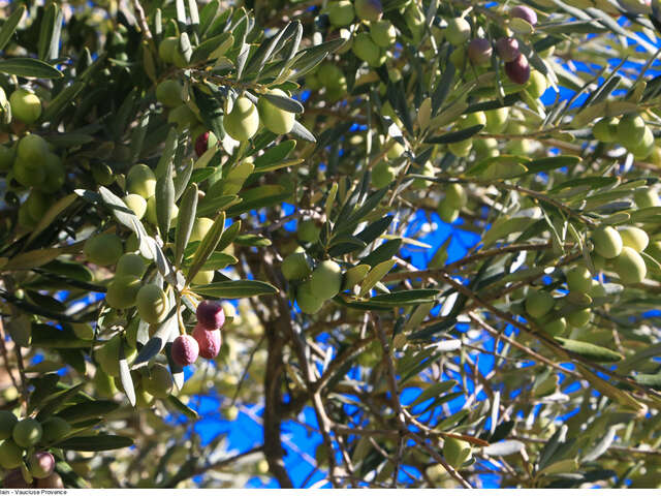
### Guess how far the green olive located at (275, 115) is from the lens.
59.7 centimeters

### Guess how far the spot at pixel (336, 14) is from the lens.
74.4 centimeters

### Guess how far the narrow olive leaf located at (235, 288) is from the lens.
57.0 centimeters

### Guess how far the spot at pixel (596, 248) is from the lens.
67.8 centimeters

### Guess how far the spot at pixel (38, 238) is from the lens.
68.4 centimeters

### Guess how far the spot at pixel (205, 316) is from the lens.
54.9 centimeters

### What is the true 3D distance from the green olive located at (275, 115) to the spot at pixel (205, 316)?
12.2 centimeters

